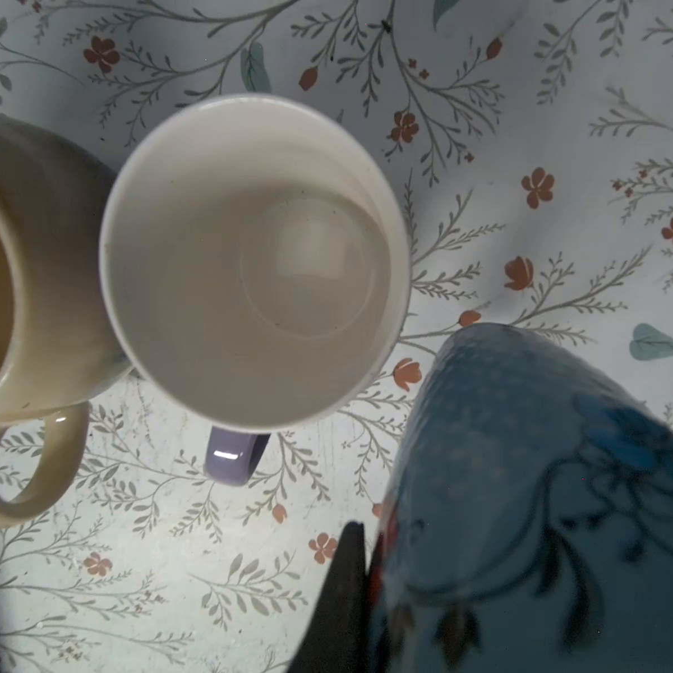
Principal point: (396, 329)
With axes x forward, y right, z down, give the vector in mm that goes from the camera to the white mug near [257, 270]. (189, -62, -27)
